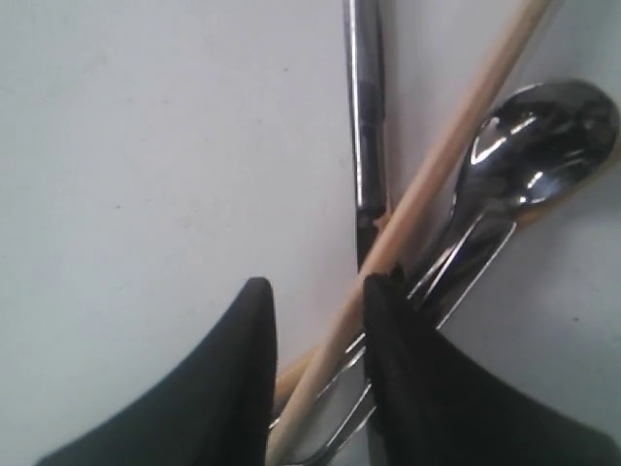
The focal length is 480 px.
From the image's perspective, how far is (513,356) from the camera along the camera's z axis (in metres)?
0.14

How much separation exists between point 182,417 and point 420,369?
0.04m

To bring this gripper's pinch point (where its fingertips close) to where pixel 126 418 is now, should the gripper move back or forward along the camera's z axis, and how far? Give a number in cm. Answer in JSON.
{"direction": "back", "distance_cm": 5.0}

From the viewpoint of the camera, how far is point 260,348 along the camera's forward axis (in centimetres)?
10.3

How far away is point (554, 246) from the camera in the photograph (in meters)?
0.13

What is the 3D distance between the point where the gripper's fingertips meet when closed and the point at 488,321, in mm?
56

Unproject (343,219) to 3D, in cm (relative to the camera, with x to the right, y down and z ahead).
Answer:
(1.1, 0.3, 15.2)

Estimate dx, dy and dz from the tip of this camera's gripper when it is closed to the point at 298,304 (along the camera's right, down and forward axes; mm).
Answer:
(-3, -1, 36)

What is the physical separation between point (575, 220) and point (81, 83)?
15.8 cm

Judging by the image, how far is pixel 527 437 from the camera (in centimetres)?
6.8

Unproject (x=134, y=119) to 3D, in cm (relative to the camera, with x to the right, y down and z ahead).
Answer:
(-5.8, -3.0, 15.9)

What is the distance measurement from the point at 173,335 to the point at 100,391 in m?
0.04

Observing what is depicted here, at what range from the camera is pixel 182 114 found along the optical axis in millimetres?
156

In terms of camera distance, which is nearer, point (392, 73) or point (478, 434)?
point (478, 434)

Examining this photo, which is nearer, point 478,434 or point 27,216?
point 478,434

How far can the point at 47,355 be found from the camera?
0.569 ft

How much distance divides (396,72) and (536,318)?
0.272 feet

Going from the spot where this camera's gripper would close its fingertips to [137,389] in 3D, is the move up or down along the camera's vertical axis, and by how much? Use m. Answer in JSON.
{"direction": "down", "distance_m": 0.031}

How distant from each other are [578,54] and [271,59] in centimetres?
8.8

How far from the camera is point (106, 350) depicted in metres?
0.17

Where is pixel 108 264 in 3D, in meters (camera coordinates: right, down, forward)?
(-0.069, 0.018, 0.166)

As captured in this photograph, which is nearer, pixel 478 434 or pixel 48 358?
pixel 478 434

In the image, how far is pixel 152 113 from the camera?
0.517 ft

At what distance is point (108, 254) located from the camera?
16.5cm

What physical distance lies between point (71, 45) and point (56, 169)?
0.04 meters
